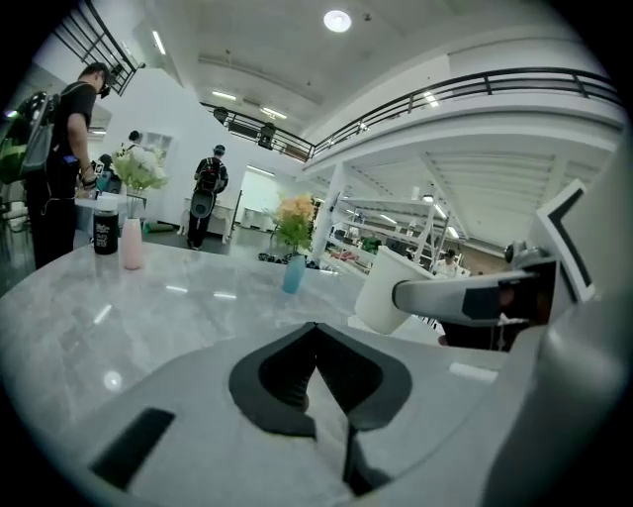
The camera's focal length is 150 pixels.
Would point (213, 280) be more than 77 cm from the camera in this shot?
No
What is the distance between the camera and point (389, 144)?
188 cm
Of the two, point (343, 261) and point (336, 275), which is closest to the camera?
Point (336, 275)
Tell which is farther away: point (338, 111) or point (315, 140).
Point (315, 140)
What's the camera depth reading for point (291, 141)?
430 cm
